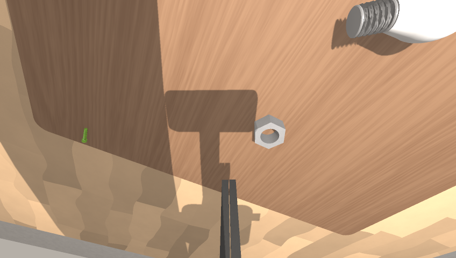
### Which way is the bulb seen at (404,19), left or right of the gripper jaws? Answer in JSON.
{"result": "right"}

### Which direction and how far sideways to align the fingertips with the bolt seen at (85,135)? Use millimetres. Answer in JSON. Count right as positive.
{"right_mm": -150}

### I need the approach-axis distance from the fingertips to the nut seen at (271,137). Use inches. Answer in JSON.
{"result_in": 1.6}

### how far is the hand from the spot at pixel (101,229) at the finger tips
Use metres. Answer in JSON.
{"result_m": 0.326}

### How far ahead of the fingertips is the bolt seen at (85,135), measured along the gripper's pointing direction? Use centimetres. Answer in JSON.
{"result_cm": 5.9}

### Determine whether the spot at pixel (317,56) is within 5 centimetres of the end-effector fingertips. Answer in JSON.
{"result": false}

